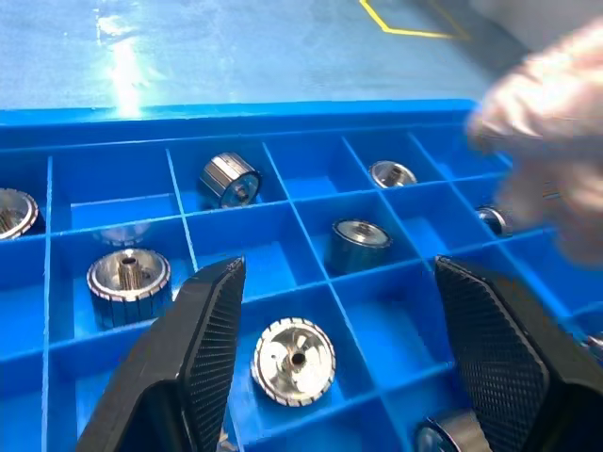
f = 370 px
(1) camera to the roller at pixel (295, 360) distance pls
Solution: 0.164 m
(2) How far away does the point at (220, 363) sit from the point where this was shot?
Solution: 0.077 m
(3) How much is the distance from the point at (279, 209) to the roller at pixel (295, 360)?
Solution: 0.078 m
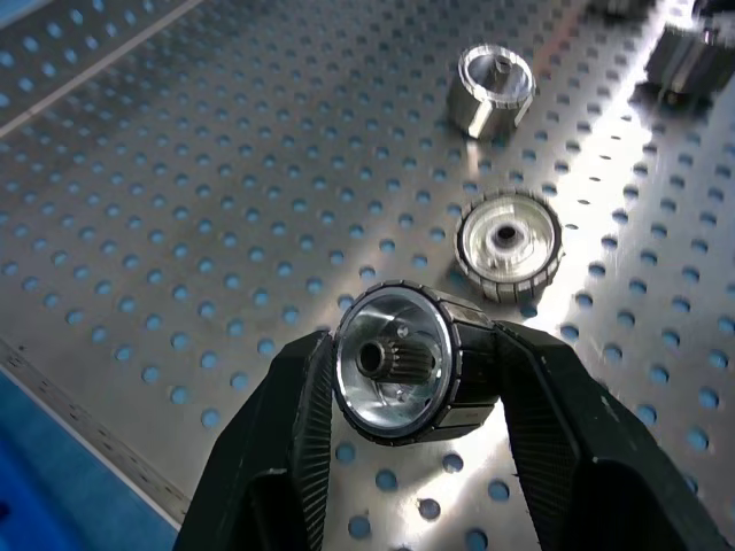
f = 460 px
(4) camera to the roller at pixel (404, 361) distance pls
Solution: 0.096 m
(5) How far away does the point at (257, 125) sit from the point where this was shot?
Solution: 0.242 m
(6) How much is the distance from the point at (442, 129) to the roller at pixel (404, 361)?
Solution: 0.172 m
